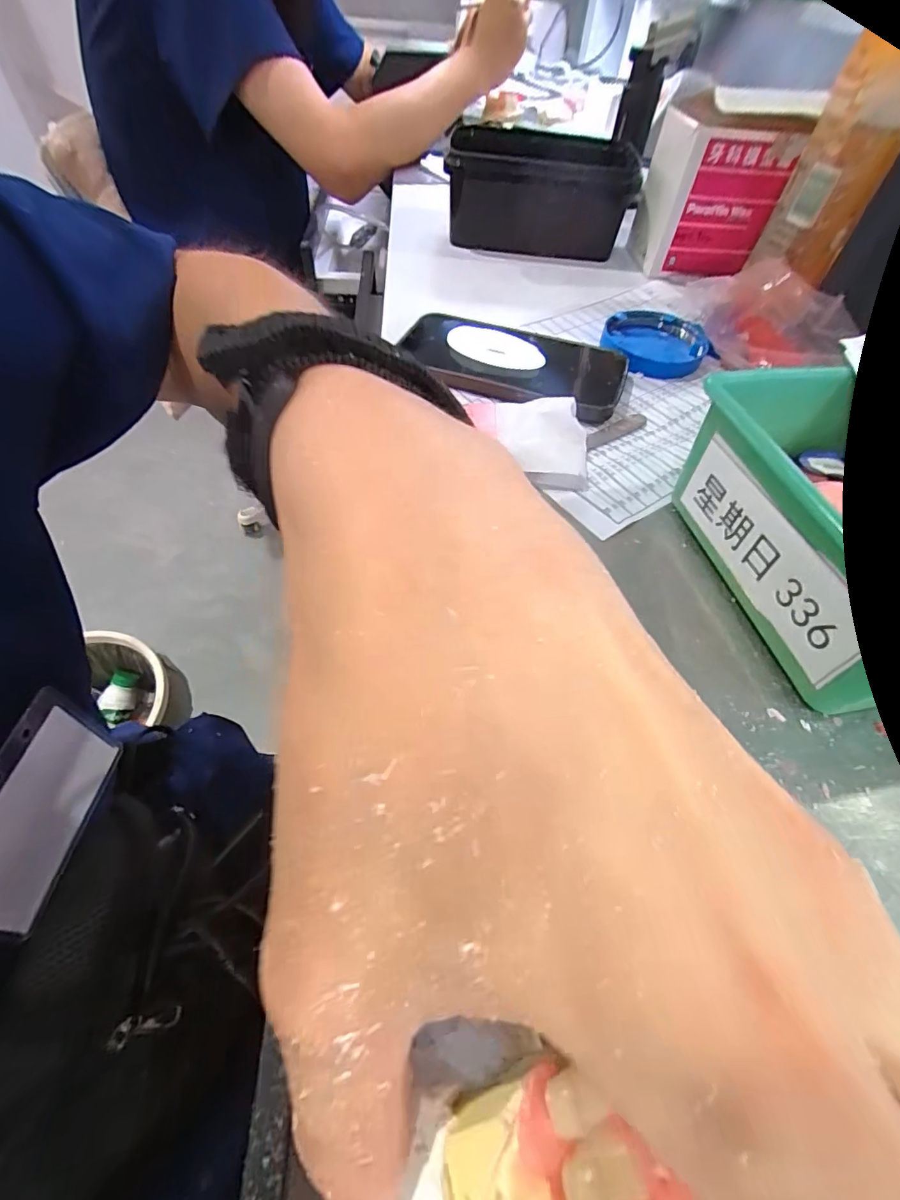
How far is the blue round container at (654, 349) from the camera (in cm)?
37.2
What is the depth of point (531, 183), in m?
0.449
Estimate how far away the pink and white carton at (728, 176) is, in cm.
43.9
